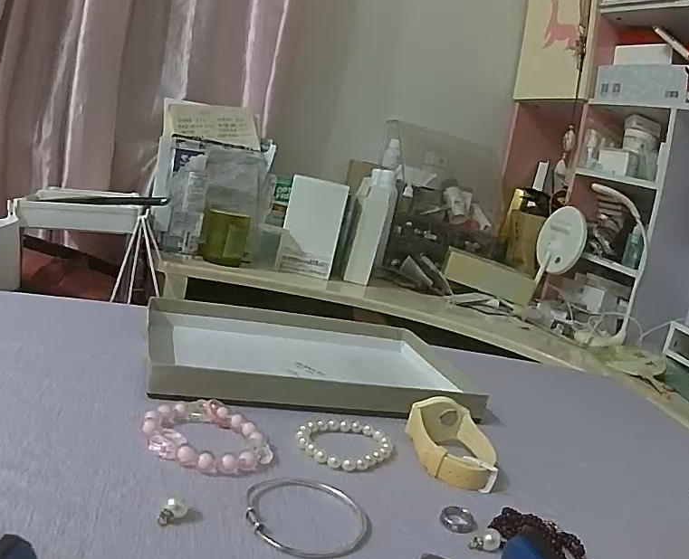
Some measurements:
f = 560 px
Point (581, 3) is how far from point (116, 307), in feet? A rough figure will do. Leave out the unit.
Answer:
5
Point (674, 66) is how far from point (320, 432), in feet? A rough figure will do. Leave out the unit.
Answer:
4
Point (579, 127) is how far from point (514, 124), in feet? A rough figure will do. Leave out the unit.
Answer:
1
What's the range from the camera to point (116, 307), in feet? A rough figure will do. Leave out the unit.
Answer:
2
What depth does the camera see point (581, 3) at, in feet? A rough figure will do. Leave out the unit.
Answer:
4
Which is nearer in depth, point (614, 87) or point (674, 66)?
Answer:
point (674, 66)
Need depth of point (579, 127) from the camera. Give it in feet. A rough figure will do. Leave out the unit.
Answer:
4
What's the camera's distance to point (514, 124), in feet? A rough figure will do. Leave out the unit.
Answer:
5
